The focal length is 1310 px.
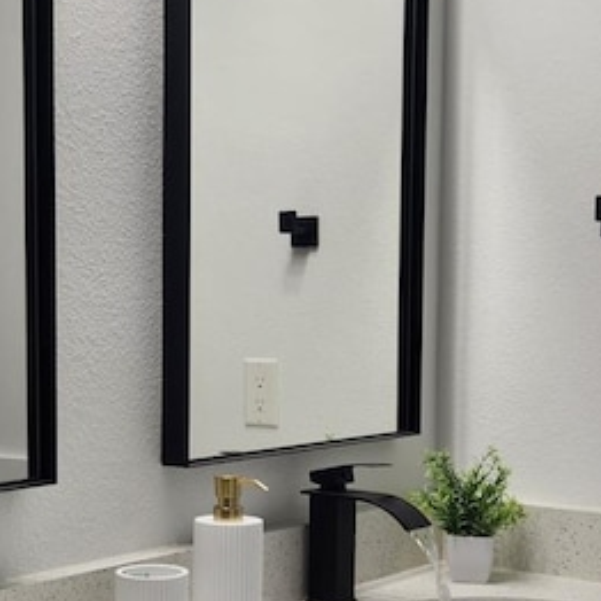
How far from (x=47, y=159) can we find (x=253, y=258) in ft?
1.31

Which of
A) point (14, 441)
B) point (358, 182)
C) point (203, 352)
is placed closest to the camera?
point (14, 441)

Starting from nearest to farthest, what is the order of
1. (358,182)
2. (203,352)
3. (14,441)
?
(14,441) → (203,352) → (358,182)

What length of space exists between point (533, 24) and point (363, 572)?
86 cm

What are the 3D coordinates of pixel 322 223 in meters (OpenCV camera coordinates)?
(0.03, -0.10, 1.84)

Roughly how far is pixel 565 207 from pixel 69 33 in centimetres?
88

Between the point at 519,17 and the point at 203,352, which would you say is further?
the point at 519,17

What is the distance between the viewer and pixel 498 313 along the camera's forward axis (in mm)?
2079

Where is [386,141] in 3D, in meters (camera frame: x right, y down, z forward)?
(0.12, -0.23, 1.99)

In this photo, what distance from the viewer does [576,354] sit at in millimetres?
2005

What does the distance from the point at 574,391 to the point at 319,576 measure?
53 centimetres

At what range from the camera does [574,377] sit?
6.58 ft

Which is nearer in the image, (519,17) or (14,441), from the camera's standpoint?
(14,441)

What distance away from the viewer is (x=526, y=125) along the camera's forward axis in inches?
81.0

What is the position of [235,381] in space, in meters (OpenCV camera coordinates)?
(-0.08, 0.10, 1.66)

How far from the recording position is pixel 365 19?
1934 mm

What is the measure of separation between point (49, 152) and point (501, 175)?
35.7 inches

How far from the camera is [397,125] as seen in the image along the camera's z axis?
2.01 m

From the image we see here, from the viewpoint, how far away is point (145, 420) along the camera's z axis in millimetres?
1546

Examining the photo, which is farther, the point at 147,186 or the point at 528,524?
the point at 528,524

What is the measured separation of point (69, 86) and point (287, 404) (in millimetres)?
544

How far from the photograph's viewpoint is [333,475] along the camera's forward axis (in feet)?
5.68

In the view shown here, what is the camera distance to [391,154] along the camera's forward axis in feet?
6.55
